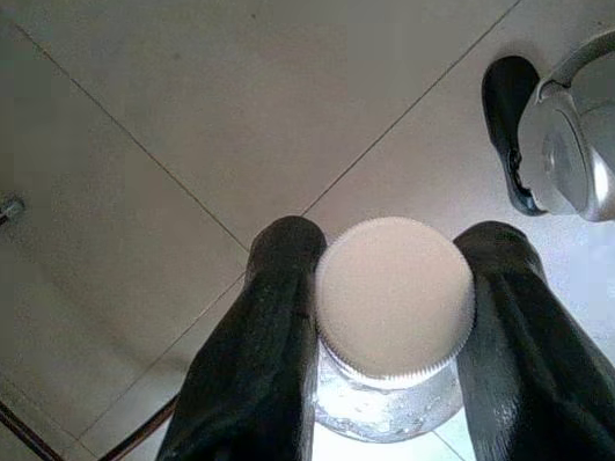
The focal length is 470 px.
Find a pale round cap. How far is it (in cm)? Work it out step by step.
Pixel: (395, 282)
Opposite edges: (394, 218), (394, 387)
Size in pixels = 387 − 218 = 169 px
True size ≈ 2.8 cm
Distance from the camera = focal length × true size ÷ size in pixels = 470 × 2.8 ÷ 169 = 7.8 cm
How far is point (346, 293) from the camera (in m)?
0.079
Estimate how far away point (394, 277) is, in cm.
8.0
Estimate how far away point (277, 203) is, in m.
0.657
